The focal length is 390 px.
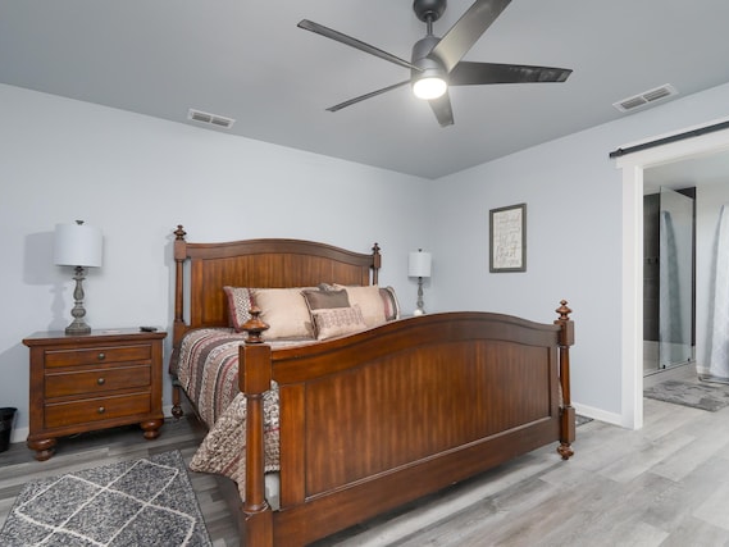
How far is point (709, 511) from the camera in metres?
1.87

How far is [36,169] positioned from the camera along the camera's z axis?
2.94 meters

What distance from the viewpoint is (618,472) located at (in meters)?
2.28

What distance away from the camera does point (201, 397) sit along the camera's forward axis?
2267 mm

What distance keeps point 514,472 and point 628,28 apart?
2.56 meters

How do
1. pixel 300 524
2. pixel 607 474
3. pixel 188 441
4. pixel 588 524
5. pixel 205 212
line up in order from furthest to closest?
1. pixel 205 212
2. pixel 188 441
3. pixel 607 474
4. pixel 588 524
5. pixel 300 524

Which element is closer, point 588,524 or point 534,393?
point 588,524

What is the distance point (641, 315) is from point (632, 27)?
7.03 feet

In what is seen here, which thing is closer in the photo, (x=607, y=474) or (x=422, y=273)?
(x=607, y=474)

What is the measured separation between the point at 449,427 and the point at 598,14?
2.22 meters

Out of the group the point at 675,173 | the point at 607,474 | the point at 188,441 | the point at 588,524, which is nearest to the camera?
the point at 588,524

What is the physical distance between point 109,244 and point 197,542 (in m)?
2.41

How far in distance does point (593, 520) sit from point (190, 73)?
341 cm

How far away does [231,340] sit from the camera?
258cm

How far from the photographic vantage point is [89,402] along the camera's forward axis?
265 cm

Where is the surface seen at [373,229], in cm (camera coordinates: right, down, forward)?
(11, -51, 455)

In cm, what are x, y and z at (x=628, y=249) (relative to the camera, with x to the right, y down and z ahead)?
(211, -19, 306)

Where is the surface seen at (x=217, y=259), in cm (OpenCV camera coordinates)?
(-129, -12, 349)

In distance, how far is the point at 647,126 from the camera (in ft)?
9.80

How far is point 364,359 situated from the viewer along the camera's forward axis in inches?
66.8

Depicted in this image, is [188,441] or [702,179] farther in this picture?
[702,179]

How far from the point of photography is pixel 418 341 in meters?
1.87

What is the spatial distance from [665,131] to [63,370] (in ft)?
14.9
